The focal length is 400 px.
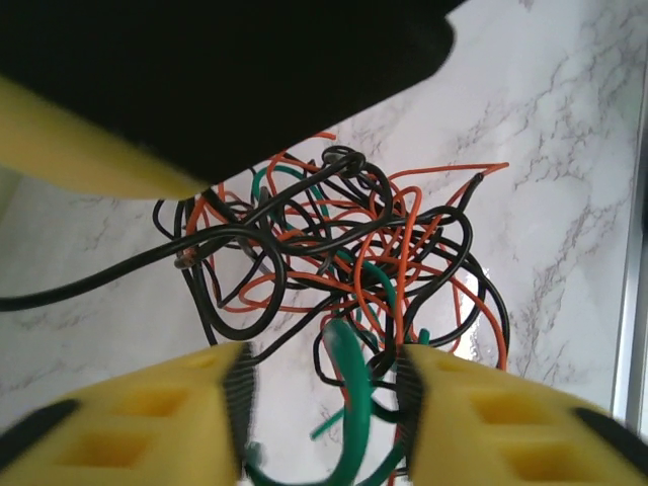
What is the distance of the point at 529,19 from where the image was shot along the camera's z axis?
0.306 meters

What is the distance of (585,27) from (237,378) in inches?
14.80

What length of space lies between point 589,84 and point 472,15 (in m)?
0.103

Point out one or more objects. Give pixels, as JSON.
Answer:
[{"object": "green cable", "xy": [349, 380]}]

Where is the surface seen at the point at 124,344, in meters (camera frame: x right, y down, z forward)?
(-0.117, 0.061, 0.232)

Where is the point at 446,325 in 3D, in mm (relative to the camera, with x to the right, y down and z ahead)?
(78, 52, 248)

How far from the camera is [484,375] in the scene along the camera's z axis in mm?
75

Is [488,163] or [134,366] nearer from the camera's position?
[134,366]

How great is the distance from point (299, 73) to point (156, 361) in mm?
230

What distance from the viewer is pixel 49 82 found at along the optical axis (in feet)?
0.123

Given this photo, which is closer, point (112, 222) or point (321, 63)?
point (321, 63)

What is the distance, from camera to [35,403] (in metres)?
0.222

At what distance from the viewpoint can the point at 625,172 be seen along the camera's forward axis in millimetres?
281

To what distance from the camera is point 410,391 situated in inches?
3.23

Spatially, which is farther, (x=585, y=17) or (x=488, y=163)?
(x=585, y=17)

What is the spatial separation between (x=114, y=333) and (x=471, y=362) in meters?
0.219

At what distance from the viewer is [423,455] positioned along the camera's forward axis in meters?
0.073

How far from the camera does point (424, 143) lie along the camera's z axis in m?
0.276
